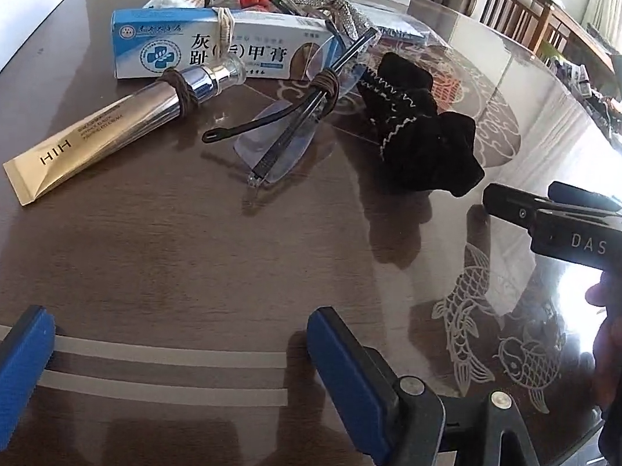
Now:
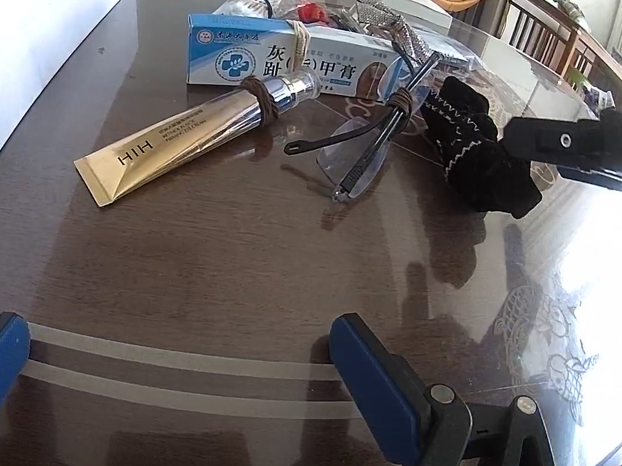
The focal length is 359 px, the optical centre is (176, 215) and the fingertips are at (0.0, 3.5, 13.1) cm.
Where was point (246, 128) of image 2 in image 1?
[165, 120]
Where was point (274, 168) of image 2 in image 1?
[193, 157]
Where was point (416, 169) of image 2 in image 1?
[353, 150]
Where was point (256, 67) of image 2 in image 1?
[182, 57]
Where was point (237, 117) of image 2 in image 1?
[156, 109]
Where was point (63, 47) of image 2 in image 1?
[4, 50]
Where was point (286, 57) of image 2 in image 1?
[212, 44]
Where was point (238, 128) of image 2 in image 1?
[156, 120]
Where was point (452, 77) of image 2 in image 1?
[393, 53]
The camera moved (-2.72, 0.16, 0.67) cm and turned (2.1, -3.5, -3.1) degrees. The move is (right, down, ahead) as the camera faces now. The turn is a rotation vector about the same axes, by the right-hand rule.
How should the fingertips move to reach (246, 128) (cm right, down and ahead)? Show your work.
Match in image 1: (165, 120)
Lens distortion: small
Corrected for the turn = (165, 120) rotated by (-2.1, 3.5, 3.1) degrees = (192, 134)
Parallax in x = 192 - 246 = -54 px
Pixels from centre = 192 - 176 = 16 px
Depth = (focal length × move right - pixels from centre × move ahead) / parallax = (359 × (-2.72) - 16 × 0.67) / (-54) = (-976.48 - 10.72) / (-54) = -987.2 / (-54) = 18.3 cm
Right of the camera ≈ 3.7 cm
Down from the camera ≈ -4.6 cm
From the fingertips = (right, down, depth) - fingertips = (3.7, -4.6, 18.3) - (0.0, 3.5, 13.1) = (3.7, -8.1, 5.2) cm
Would the fingertips close on that exact spot? no
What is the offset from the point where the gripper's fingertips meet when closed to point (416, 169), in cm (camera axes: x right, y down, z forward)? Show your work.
Match in image 1: (353, 150)
Lens distortion: too large to triangulate
Estimated depth ≈ 17.1 cm
Right of the camera ≈ 13.7 cm
Down from the camera ≈ -2.6 cm
From the fingertips = (right, down, depth) - fingertips = (13.7, -2.6, 17.1) - (0.0, 3.5, 13.1) = (13.7, -6.1, 4.0) cm
Would the fingertips close on that exact spot? no
